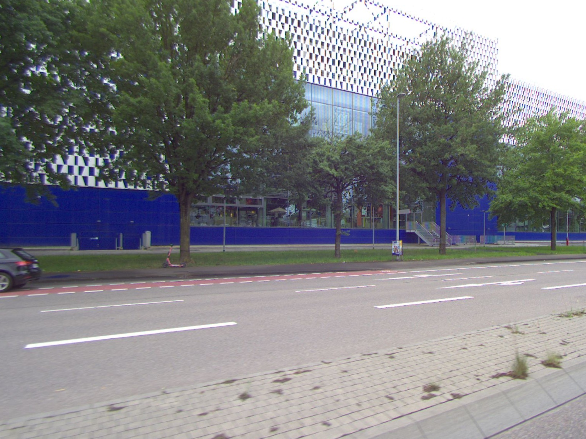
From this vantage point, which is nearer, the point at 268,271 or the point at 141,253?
the point at 268,271

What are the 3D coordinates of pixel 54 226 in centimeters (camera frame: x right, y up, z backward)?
(-1870, -54, -3164)

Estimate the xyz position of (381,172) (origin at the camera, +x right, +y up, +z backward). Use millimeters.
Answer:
(5744, 2953, -24272)

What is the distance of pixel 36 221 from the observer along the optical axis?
1228 inches

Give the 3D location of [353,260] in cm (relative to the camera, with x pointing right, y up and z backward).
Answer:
(356, -229, -2176)

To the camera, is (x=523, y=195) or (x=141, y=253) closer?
(x=141, y=253)

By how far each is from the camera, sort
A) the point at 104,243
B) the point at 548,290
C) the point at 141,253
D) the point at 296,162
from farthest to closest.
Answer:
the point at 104,243, the point at 141,253, the point at 296,162, the point at 548,290

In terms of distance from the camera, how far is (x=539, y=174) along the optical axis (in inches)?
1496

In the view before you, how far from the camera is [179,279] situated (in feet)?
49.1

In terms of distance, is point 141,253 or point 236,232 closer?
point 141,253

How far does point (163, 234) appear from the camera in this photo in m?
34.9

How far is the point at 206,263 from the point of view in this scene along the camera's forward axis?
20.3 metres

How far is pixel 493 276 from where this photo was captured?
1355 cm

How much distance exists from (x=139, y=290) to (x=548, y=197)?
118 feet

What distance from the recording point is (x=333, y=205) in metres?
30.0

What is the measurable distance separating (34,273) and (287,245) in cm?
2408

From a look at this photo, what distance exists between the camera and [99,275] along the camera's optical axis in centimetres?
1677

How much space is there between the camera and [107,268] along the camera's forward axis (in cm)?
1874

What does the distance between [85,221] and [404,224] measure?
33783mm

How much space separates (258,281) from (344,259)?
33.2 ft

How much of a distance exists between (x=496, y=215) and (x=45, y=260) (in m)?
44.2

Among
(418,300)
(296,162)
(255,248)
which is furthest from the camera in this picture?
(255,248)

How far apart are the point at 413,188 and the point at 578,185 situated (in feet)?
55.8
